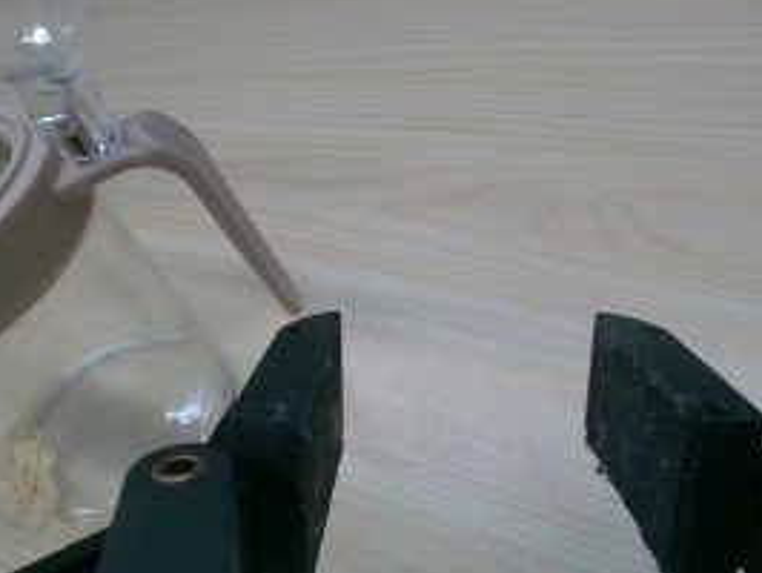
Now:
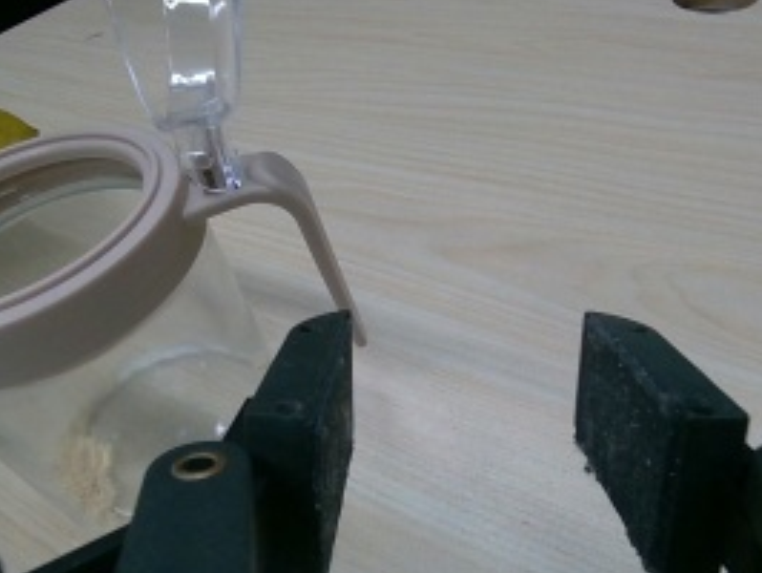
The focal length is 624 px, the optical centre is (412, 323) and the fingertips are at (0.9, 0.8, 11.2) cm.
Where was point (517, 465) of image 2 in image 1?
[469, 423]
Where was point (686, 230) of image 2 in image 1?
[644, 156]
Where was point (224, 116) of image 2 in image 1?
[81, 73]
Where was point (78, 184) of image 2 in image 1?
out of view
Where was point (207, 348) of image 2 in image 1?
[151, 338]
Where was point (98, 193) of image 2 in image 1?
out of view
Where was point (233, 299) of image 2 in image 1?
[148, 278]
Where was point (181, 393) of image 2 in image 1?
[124, 386]
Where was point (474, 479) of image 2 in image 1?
[424, 443]
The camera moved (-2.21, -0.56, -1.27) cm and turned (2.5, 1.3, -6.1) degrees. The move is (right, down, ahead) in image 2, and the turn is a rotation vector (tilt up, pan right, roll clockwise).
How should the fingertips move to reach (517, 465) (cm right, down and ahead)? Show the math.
Same point in image 1: (469, 423)
Lens distortion: small
Without the rotation = (469, 423) rotated by (-2.5, -1.3, 6.1) degrees = (443, 456)
Disparity in x = 443 − 517 = -74 px
Pixels from centre = 443 − 412 = 31 px
Depth = (focal length × move right − pixels from centre × move ahead) / disparity = (624 × (-2.21) − 31 × (-1.27)) / (-74) = (-1379.04 − (-39.37)) / (-74) = -1339.67 / (-74) = 18.1 cm
Right of the camera = (x − centre x) × depth / focal length = (517 − 412) × 18.1 / 624 = 3.0 cm
Down from the camera = (y − centre y) × depth / focal length = (465 − 323) × 18.1 / 624 = 4.1 cm
Offset = (right, down, depth) − fingertips = (3.0, 4.1, 18.1) − (0.9, 0.8, 11.2) = (2.1, 3.3, 6.9) cm
If I closed now, would that point be between the fingertips? no
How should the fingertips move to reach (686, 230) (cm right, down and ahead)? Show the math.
Same point in image 1: (644, 156)
Lens distortion: small
Without the rotation = (644, 156) rotated by (-2.5, -1.3, 6.1) degrees = (641, 210)
Disparity in x = 641 − 686 = -45 px
Pixels from centre = 641 − 412 = 229 px
Depth = (focal length × move right − pixels from centre × move ahead) / disparity = (624 × (-2.21) − 229 × (-1.27)) / (-45) = (-1379.04 − (-290.83)) / (-45) = -1088.21 / (-45) = 24.2 cm
Right of the camera = (x − centre x) × depth / focal length = (686 − 412) × 24.2 / 624 = 10.6 cm
Down from the camera = (y − centre y) × depth / focal length = (230 − 323) × 24.2 / 624 = -3.6 cm
Offset = (right, down, depth) − fingertips = (10.6, -3.6, 24.2) − (0.9, 0.8, 11.2) = (9.7, -4.4, 13.0) cm
If I closed now, would that point be between the fingertips? no
